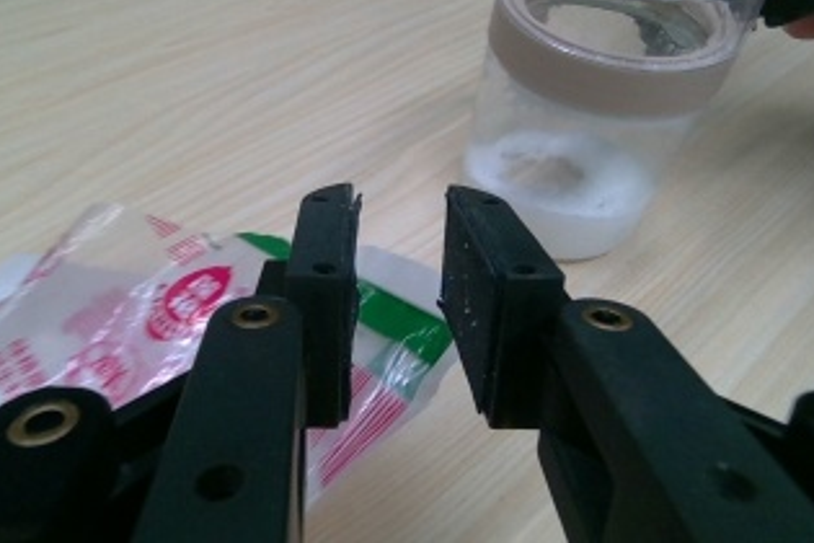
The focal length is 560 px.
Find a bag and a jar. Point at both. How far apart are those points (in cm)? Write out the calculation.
Bag: at (76, 321), depth ≈ 16.1 cm
Jar: at (605, 117), depth ≈ 18.0 cm
Offset across the image ≈ 17.3 cm
Depth offset = 18.0 − 16.1 = 1.9 cm
Distance = √(offset across the image² + depth offset²) = √(17.3² + 1.9²) = 17.4 cm
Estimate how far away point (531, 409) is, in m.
0.084
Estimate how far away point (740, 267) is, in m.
0.233
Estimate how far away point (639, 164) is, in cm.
19.5
